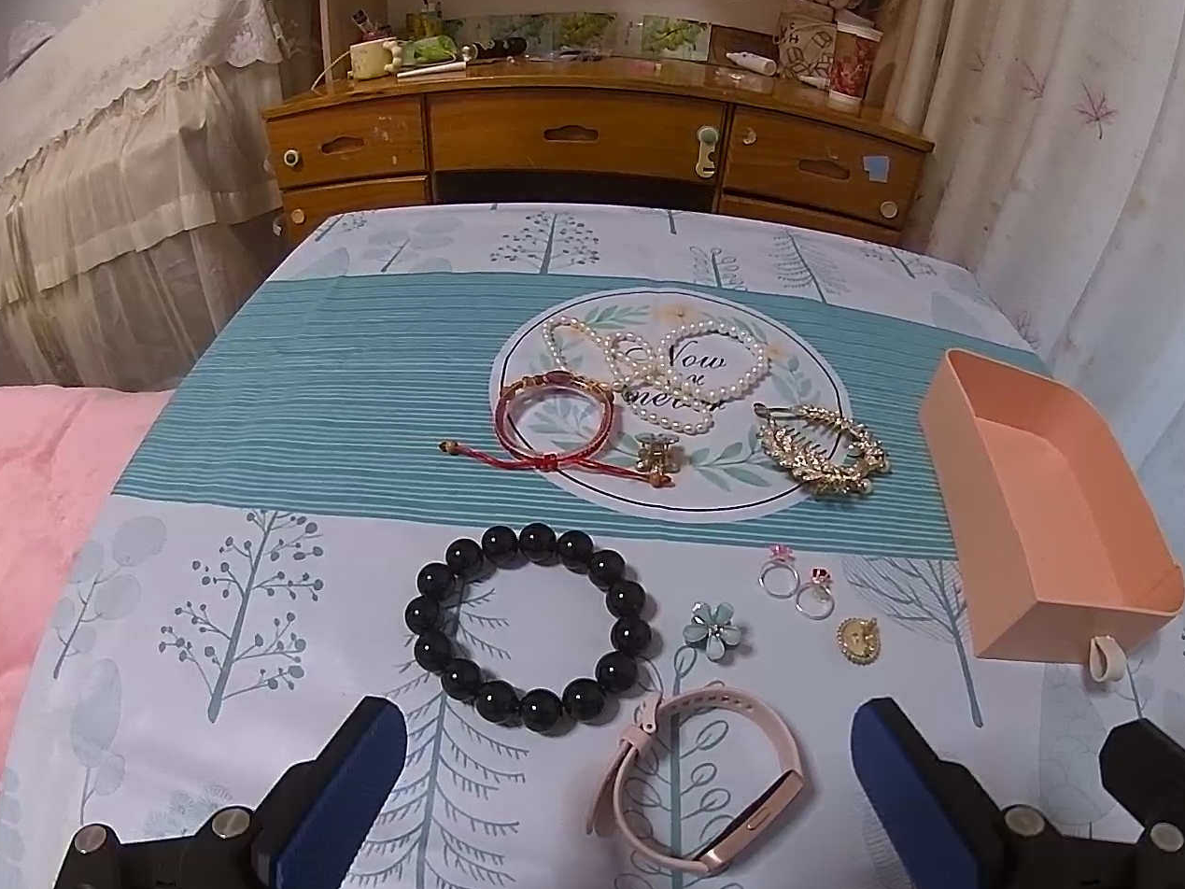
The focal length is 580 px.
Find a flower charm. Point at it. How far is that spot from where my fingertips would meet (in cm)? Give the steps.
Where the fingertips would meet: at (629, 681), depth ≈ 13.1 cm
Flower charm: at (710, 629), depth ≈ 21.5 cm
Ahead = object depth - fingertip depth = 21.5 - 13.1 = 8.4 cm
Right of the fingertips ≈ 3.1 cm
Down from the fingertips ≈ 0.3 cm
Straight-line distance = sqrt(ahead^2 + right^2 + down^2) = sqrt(8.4^2 + 3.1^2 + 0.3^2) = 9.0 cm
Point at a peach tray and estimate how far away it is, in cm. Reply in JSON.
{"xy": [1063, 554], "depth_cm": 26.3}
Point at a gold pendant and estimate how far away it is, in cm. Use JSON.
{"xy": [860, 642], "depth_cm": 22.3}
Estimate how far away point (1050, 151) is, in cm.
44.1
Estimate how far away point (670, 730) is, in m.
0.201
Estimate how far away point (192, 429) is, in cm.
27.8
